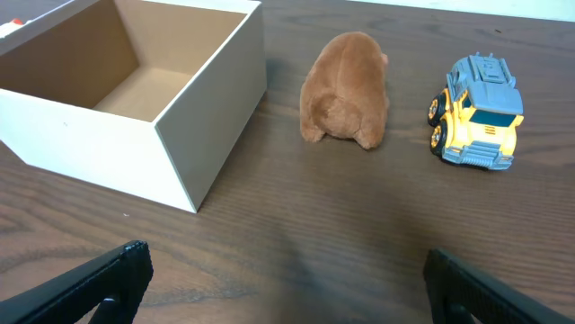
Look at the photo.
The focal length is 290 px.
Shove the yellow-blue truck away from the brown plush: does it go right or left in this picture? right
Which side of the brown plush do I put my fingers on to slide it closer to the gripper, right or left, in the camera view? right
With columns numbered from the left edge, is the column shift that would bring the yellow-blue truck to the centre positive or negative? negative
